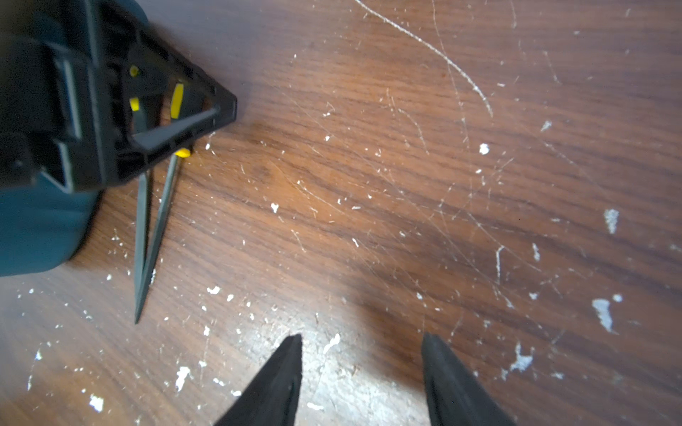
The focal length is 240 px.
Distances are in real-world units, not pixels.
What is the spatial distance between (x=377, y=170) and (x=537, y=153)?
0.258ft

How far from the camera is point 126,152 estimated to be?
4.14 inches

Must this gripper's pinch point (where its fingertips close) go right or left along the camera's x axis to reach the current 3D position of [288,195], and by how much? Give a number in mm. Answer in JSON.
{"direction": "left", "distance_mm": 44}

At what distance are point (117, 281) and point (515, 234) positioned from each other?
0.275 metres

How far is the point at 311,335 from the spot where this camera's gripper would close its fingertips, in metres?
0.050

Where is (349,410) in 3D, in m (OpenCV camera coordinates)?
(0.000, 0.095, 0.124)

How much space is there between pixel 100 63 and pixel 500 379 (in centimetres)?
20.3

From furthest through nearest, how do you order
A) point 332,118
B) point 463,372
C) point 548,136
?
point 332,118 → point 548,136 → point 463,372

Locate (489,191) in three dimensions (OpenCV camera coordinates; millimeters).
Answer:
(71, -11, 121)

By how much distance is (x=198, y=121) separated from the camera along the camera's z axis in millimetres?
143

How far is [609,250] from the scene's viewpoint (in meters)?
0.104

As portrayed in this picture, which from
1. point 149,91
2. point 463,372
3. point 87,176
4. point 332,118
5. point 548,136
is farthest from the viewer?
point 149,91

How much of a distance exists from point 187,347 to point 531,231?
0.213m

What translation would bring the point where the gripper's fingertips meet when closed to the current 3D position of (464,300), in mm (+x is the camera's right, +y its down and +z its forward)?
(51, -12, 22)

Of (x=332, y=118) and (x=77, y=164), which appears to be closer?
(x=77, y=164)

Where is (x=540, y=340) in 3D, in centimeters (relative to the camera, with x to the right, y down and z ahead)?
(8.5, 5.2, 10.6)

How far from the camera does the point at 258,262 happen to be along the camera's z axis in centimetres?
15.3

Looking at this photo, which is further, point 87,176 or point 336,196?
point 336,196

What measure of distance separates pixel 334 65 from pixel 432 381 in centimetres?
16.9

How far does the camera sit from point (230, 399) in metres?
0.144

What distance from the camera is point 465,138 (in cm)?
12.8

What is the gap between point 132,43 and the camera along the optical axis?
3.87 inches

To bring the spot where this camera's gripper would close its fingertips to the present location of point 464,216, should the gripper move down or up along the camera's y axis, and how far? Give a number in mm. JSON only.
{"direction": "up", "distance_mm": 50}

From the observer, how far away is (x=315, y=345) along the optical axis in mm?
134

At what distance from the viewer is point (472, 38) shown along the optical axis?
5.29 inches

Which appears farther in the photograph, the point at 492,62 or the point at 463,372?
the point at 492,62

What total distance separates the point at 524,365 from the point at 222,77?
0.830 feet
